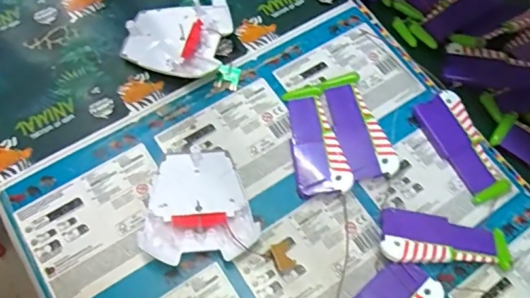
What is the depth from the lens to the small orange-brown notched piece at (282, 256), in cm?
42.4
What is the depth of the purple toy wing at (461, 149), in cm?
47.6
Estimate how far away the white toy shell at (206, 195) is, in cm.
42.7
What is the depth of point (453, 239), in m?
0.415
